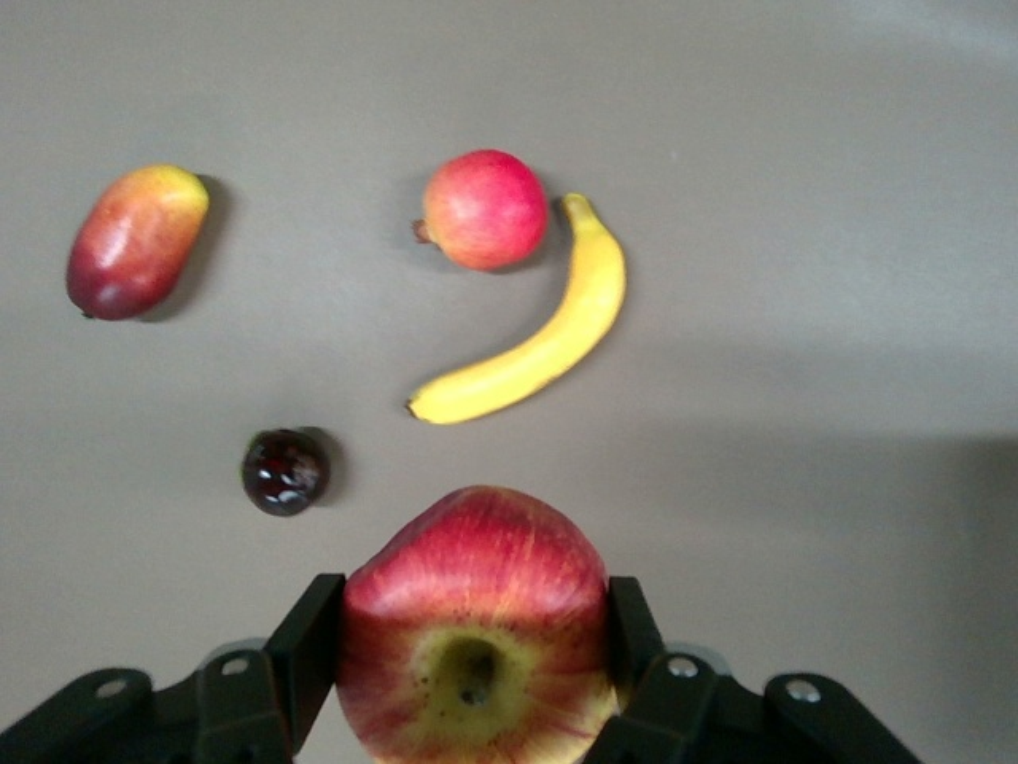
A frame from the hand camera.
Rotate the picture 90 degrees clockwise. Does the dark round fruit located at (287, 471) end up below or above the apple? Above
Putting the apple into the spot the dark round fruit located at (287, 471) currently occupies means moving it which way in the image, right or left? Left
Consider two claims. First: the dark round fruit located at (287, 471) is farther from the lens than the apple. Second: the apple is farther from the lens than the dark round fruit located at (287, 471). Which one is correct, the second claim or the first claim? The first claim
